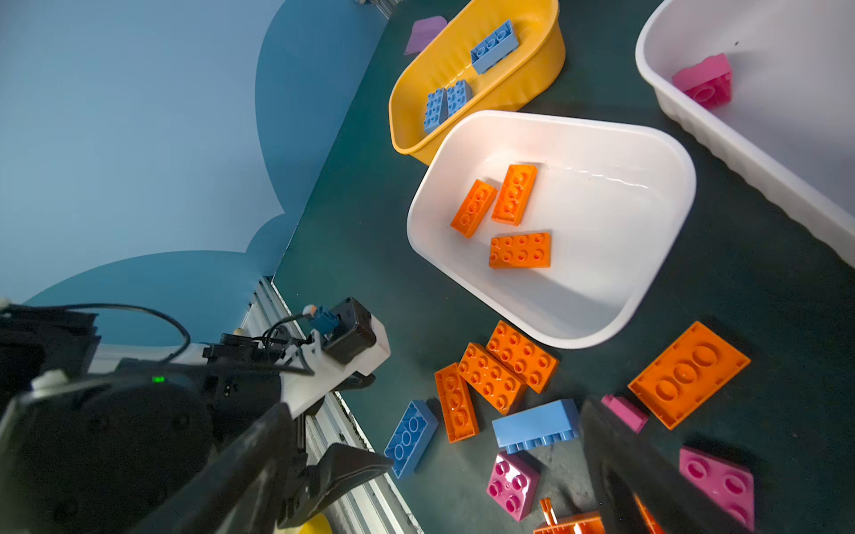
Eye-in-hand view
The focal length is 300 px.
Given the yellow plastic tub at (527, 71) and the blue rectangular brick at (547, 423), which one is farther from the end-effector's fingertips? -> yellow plastic tub
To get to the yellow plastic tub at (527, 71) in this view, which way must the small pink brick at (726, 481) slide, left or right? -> left
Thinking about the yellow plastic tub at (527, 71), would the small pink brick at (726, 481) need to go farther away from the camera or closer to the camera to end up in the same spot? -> farther
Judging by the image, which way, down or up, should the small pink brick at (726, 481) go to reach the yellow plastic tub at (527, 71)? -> up
